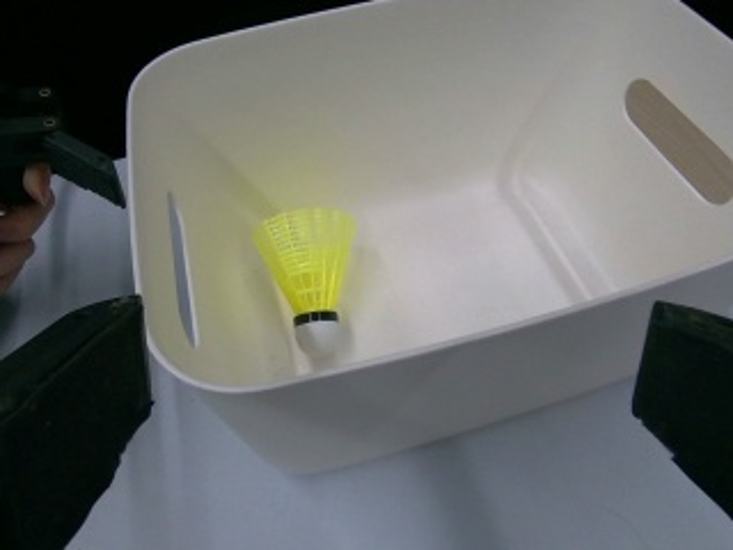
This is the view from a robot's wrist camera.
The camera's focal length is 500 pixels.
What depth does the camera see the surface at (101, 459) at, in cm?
6.8 cm
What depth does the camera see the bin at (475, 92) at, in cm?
31.2 cm
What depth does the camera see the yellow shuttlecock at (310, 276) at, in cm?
28.7 cm
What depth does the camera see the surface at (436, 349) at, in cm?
14.4 cm
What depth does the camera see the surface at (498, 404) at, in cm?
23.0 cm
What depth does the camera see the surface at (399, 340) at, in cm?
30.5 cm
